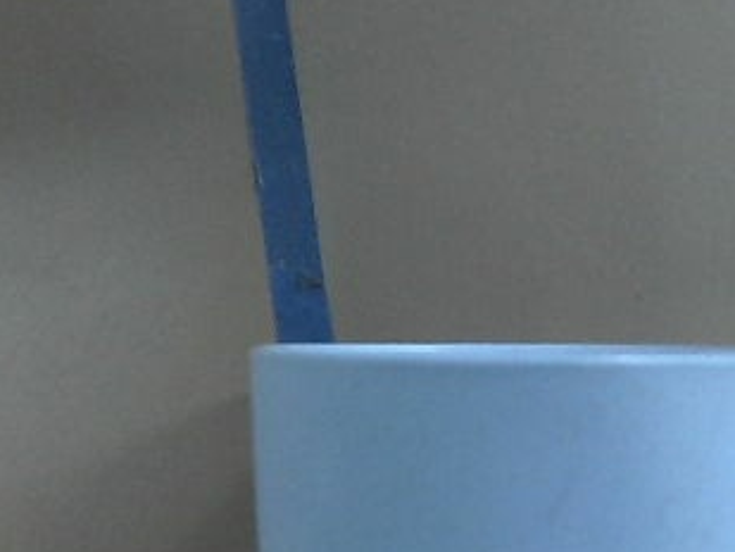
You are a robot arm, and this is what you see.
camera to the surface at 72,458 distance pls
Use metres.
Approximately 0.203 m

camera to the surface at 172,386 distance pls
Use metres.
Approximately 0.206 m

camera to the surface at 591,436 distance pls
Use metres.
Approximately 0.172 m

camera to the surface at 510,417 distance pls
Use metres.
Approximately 0.171 m

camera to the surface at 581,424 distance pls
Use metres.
Approximately 0.172 m

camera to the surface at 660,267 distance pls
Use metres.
Approximately 0.213 m

